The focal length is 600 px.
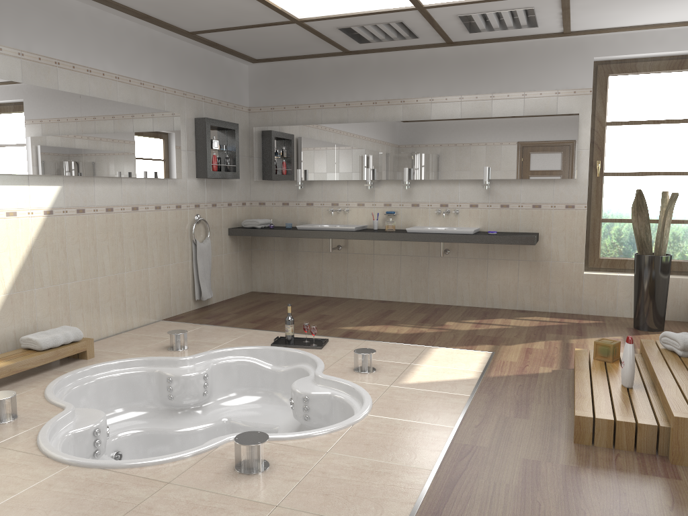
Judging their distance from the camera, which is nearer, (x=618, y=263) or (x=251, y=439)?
(x=251, y=439)

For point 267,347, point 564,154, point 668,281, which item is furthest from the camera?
point 564,154

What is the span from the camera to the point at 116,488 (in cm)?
241

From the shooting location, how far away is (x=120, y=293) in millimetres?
5000

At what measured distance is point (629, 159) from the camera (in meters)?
5.65

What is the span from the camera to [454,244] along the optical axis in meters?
6.14

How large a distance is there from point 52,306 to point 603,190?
4948 mm

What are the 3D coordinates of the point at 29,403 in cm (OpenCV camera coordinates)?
(-178, 82, 336)

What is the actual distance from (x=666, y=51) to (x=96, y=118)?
4.86 meters

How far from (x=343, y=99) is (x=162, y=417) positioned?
3.83 m

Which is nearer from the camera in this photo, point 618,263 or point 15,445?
point 15,445

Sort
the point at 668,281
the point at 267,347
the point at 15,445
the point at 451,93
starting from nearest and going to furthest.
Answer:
the point at 15,445 → the point at 267,347 → the point at 668,281 → the point at 451,93

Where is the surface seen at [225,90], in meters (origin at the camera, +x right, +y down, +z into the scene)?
(-1.27, -1.79, 6.36)

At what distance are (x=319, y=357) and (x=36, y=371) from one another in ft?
6.20

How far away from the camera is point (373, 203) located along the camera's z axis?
6406 mm

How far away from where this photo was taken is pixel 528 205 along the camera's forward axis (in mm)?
5838

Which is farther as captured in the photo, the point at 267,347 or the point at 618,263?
the point at 618,263

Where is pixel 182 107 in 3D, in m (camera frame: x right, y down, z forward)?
(-1.54, -1.44, 5.67)

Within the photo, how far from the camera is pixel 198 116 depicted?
592cm

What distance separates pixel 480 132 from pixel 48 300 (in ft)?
13.4

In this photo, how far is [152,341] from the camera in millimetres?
4733

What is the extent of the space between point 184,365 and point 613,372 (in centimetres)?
280

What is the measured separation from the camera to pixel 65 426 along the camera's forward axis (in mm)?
3145
